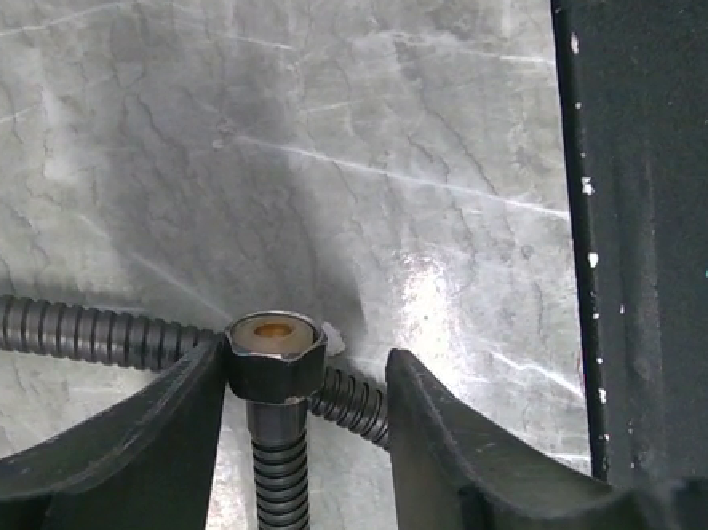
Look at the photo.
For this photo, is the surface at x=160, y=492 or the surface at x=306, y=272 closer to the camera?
The surface at x=160, y=492.

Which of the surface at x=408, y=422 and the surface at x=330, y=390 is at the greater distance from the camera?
The surface at x=330, y=390.

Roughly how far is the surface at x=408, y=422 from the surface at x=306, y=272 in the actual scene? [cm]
7.2 centimeters.

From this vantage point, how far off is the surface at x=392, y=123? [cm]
16.5 centimeters.

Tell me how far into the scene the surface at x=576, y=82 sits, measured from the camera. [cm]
17.0 centimeters.

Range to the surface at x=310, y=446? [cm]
17.6 centimeters.

